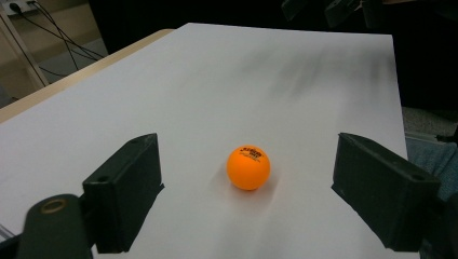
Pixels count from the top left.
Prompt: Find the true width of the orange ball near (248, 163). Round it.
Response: Around 4 cm across.

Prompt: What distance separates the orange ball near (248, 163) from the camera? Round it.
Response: 20 cm or so.

